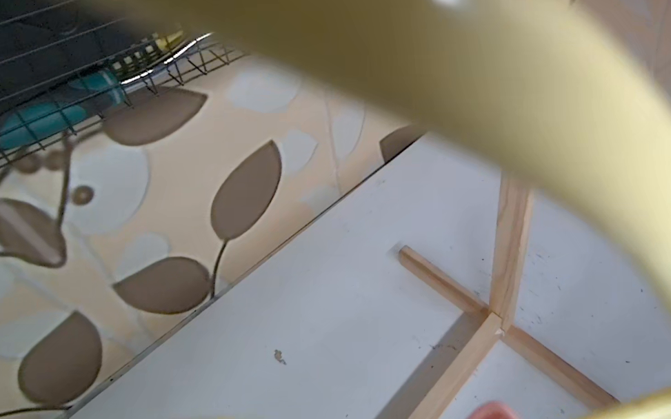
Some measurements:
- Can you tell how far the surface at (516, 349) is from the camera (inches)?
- 17.2 in
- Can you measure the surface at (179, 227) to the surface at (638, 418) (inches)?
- 18.8 in
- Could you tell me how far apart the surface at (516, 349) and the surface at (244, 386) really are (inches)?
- 10.7 in
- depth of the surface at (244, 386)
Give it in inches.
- 19.2 in
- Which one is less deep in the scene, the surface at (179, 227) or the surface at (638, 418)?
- the surface at (638, 418)
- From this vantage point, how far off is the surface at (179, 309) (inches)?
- 22.0 in
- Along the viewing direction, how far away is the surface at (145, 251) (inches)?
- 19.6 in
